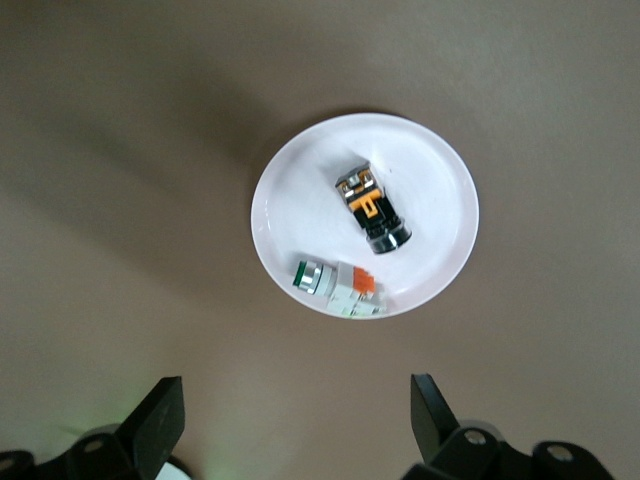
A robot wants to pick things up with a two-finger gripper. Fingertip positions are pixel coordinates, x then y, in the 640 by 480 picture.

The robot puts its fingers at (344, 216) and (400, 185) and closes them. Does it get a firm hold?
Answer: Yes

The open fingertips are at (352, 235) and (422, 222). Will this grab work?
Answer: Yes

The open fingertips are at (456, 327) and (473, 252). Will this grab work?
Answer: No

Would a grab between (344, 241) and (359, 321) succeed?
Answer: Yes

